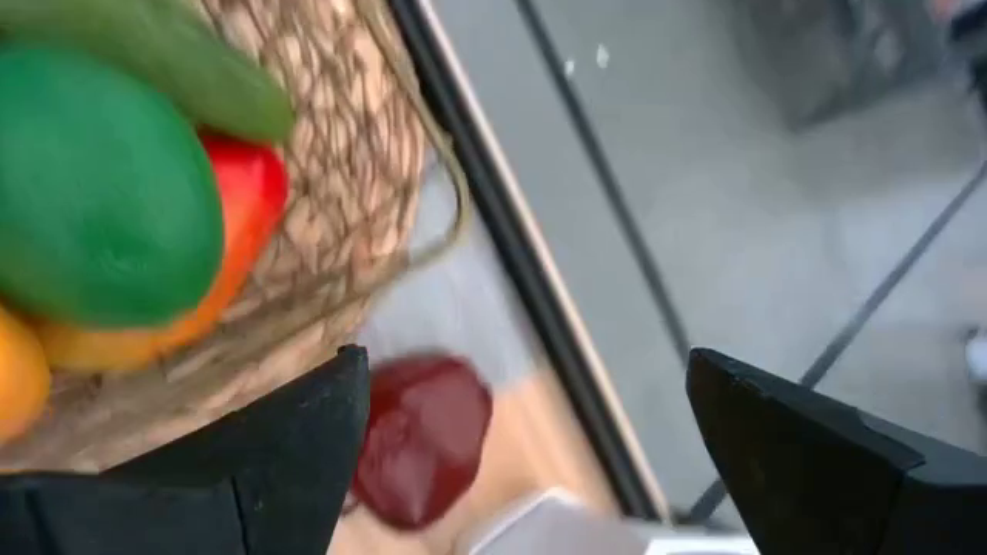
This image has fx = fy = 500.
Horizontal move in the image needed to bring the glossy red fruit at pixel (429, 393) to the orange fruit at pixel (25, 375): left.
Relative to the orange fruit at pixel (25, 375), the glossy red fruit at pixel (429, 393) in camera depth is farther.
